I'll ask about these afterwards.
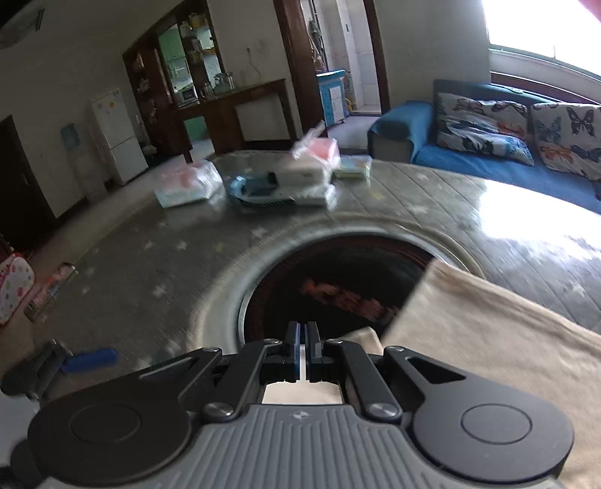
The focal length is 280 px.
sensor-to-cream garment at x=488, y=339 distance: 0.20 meters
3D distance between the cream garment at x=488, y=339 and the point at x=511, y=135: 1.64 meters
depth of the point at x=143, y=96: 3.29 meters
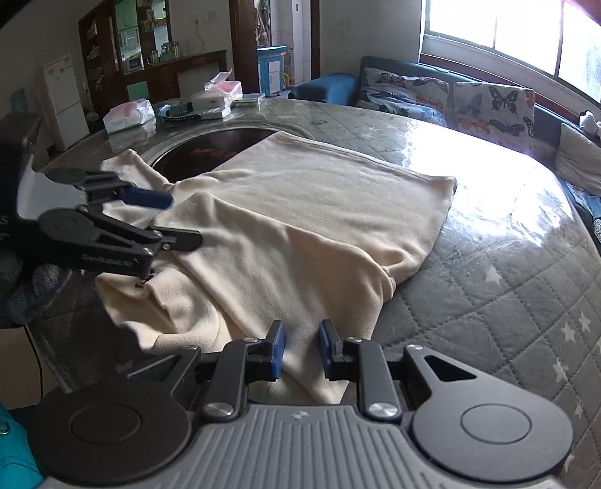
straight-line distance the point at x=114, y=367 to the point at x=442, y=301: 0.25 meters
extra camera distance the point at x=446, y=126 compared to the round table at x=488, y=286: 1.22 meters
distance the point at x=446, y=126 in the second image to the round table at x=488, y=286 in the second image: 1.67 meters
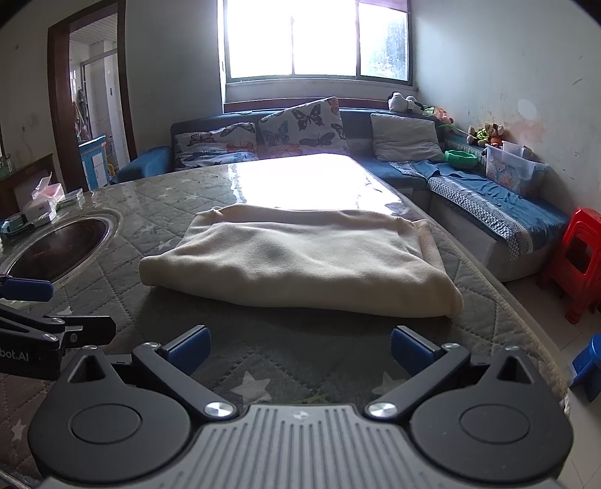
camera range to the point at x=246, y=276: 0.22 meters
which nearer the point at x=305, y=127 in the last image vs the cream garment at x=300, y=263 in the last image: The cream garment at x=300, y=263 in the last image
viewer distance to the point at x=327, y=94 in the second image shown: 1.29 meters
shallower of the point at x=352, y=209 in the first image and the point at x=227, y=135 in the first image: The point at x=352, y=209 in the first image
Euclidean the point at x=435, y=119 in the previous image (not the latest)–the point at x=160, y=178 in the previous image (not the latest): 1.67 meters
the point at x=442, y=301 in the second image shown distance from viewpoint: 0.20 meters
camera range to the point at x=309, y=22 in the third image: 2.09 meters
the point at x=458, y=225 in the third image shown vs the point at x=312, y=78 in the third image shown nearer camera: The point at x=458, y=225 in the third image shown
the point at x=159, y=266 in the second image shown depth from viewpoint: 0.21 meters
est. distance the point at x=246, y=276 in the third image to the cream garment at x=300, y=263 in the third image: 0.05 meters
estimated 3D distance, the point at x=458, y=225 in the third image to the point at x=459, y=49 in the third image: 1.80 meters
